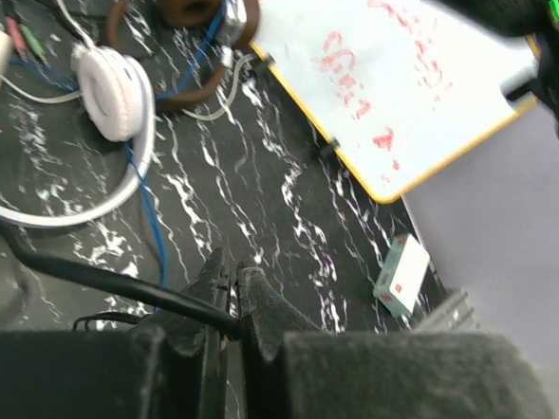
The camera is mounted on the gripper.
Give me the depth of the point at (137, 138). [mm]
Somewhere near 424 millimeters.
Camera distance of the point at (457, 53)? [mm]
Maybe 568 millimeters.
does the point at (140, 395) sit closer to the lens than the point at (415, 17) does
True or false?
true
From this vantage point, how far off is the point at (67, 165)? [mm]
It's about 393 millimeters away.
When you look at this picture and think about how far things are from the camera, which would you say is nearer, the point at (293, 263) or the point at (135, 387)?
The point at (135, 387) is closer to the camera.
